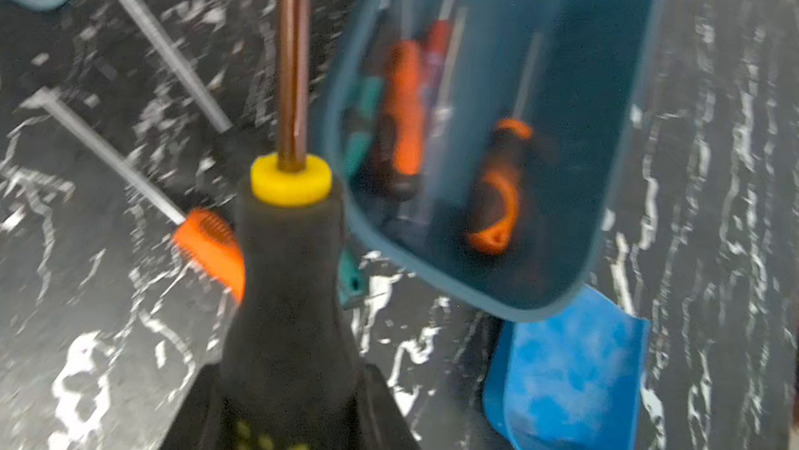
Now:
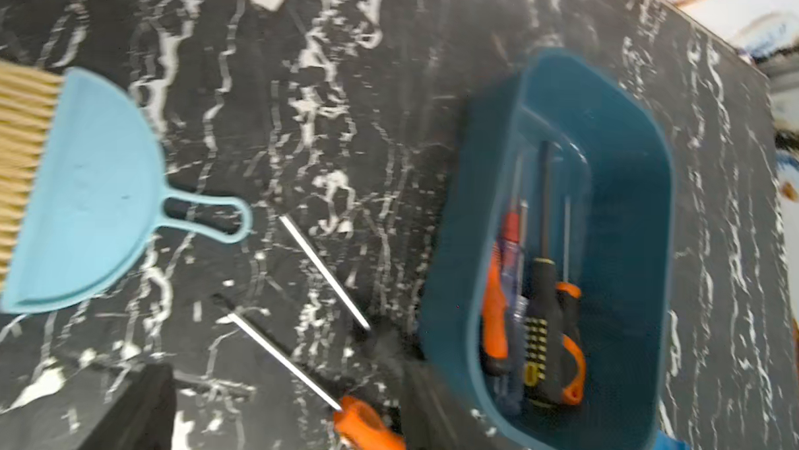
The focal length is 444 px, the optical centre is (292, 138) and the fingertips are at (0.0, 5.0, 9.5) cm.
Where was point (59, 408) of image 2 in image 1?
out of view
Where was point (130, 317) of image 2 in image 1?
out of view
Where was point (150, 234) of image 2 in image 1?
out of view
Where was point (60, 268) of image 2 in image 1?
out of view
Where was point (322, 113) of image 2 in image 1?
out of view
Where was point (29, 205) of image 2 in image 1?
out of view
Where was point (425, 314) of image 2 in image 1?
[311, 127]
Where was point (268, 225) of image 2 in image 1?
out of view
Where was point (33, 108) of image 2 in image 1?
out of view
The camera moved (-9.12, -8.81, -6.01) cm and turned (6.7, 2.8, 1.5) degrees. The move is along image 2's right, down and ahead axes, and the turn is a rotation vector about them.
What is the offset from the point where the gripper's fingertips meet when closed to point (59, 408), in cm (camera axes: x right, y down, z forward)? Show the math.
Same point in image 1: out of view, so can't triangulate
Depth ~ 22.2 cm
Right of the camera ~ -11.7 cm
Down from the camera ~ 12.7 cm
From the fingertips = (right, down, depth) - fingertips = (-11.7, 12.7, 22.2) - (0.0, 5.0, 9.5) = (-11.7, 7.7, 12.7) cm
Between the fingers? no
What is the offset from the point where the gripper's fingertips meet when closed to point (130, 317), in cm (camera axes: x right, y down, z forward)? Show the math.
Same point in image 1: out of view, so can't triangulate
Depth ~ 24.2 cm
Right of the camera ~ -8.8 cm
Down from the camera ~ 9.2 cm
From the fingertips = (right, down, depth) - fingertips = (-8.8, 9.2, 24.2) - (0.0, 5.0, 9.5) = (-8.8, 4.2, 14.7) cm
Between the fingers? no
